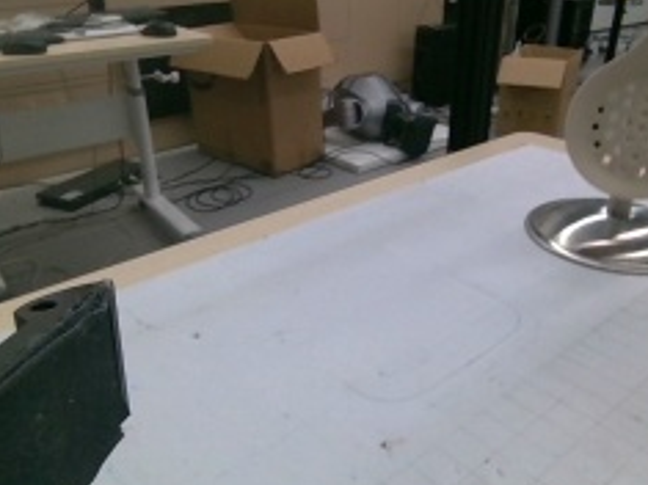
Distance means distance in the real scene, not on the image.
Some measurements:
I want to know how far the spot at pixel (359,97) is from the spot at pixel (585,422).

The distance of the spot at pixel (359,97) from the spot at pixel (585,422) is about 241.4 cm.

Give me the direct distance from the spot at pixel (577,208) to the spot at pixel (395,428).

A straight line from the spot at pixel (577,208) to the spot at pixel (395,428) would be 33.5 cm long.

Which object, the spot at pixel (472,345) or the spot at pixel (197,15), has more distance to the camera?

Looking at the spot at pixel (472,345) and the spot at pixel (197,15), the one further back is the spot at pixel (197,15).

Distance from camera: which is greater, the spot at pixel (585,422) or the spot at pixel (293,197)?

Of the spot at pixel (585,422) and the spot at pixel (293,197), the camera is farther from the spot at pixel (293,197).

Are the camera and the spot at pixel (577,208) less than 100 cm apart?

Yes.

In this picture, how far from the camera is the spot at pixel (359,97)?

Measured from the camera, the spot at pixel (359,97) is 262.1 cm away.

